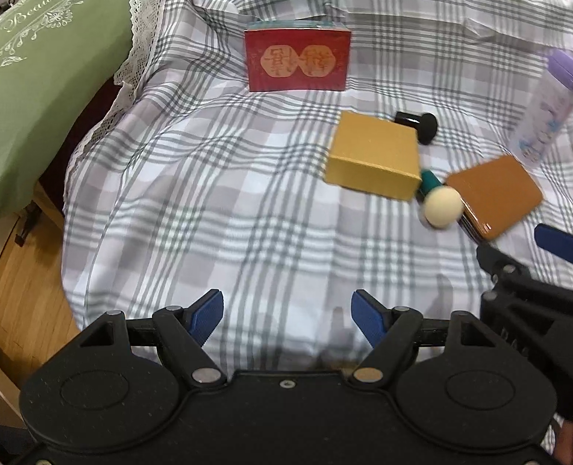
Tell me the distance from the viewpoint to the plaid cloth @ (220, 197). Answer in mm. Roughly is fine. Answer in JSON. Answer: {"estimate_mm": 251}
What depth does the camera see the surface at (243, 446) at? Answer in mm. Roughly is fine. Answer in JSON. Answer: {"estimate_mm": 40}
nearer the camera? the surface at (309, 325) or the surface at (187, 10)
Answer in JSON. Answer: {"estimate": "surface at (309, 325)"}
